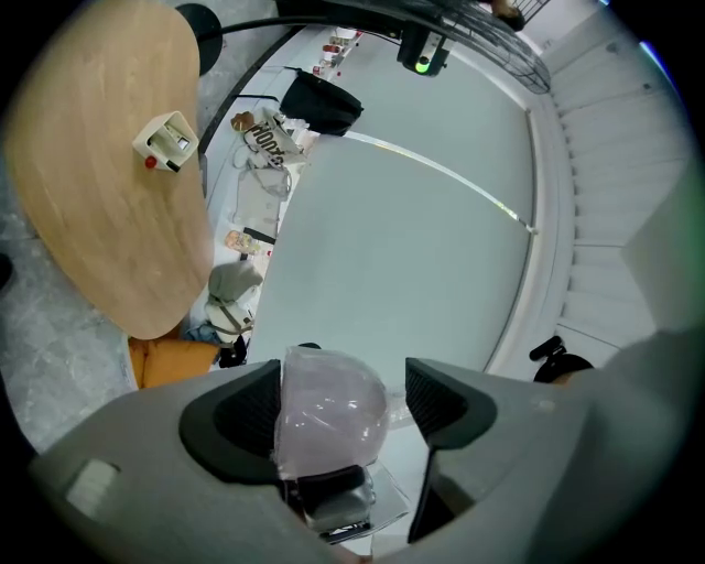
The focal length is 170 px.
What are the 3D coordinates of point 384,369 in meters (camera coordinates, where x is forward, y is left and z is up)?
(1.077, -0.248, -0.641)

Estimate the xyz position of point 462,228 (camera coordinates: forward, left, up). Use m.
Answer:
(1.036, -0.808, 0.366)

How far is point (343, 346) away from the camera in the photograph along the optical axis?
1037 mm

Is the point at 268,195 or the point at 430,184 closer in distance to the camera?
the point at 268,195

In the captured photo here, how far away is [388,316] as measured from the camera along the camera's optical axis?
3.422 ft

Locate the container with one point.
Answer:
(328, 413)

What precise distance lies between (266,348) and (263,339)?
0.07 meters

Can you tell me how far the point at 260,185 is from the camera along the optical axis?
73.9 cm

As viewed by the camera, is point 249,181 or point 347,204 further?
point 347,204

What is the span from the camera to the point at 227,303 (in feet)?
2.51

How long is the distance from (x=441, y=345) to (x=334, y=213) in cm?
119.2

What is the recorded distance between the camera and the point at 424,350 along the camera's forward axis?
108.8 cm

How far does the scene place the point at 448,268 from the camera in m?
1.05

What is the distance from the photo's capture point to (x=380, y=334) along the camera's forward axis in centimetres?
104.9

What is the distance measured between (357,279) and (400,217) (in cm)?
48.4

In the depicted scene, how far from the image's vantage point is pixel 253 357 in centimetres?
99.0

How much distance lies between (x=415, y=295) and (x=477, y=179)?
108.7 cm

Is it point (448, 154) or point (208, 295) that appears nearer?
point (208, 295)
